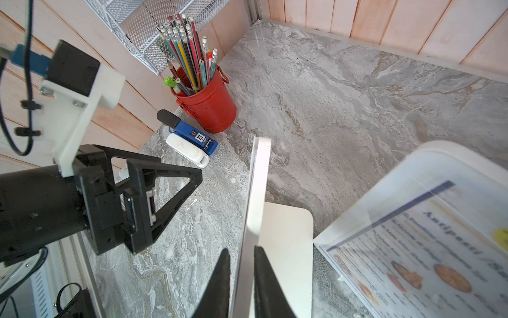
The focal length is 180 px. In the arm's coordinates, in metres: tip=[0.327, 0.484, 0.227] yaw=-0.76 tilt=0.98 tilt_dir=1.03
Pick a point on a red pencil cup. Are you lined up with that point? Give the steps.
Red pencil cup: at (210, 106)
Where the gripper would land if lowered vertically: (253, 259)
Gap right in the image ≈ -0.114 m
Gap up in the image ≈ 0.238 m
Image right, in the arm's axes = (cos(yaw), sin(yaw)) = (cos(-0.76), sin(-0.76)) = (0.725, -0.689)
Image up, in the arm's axes = (-sin(yaw), cos(yaw)) = (0.689, 0.725)
Move = gap right * image right + gap up * image up = -0.114 * (0.725, -0.689) + 0.238 * (0.689, 0.725) = (0.081, 0.251) m
New position = tip + move = (0.327, 0.484) + (0.081, 0.251) = (0.408, 0.735) m
Length of the move = sqrt(0.081^2 + 0.251^2) = 0.264 m
Lined up (within 0.02 m)? 0.264 >= 0.02, so no
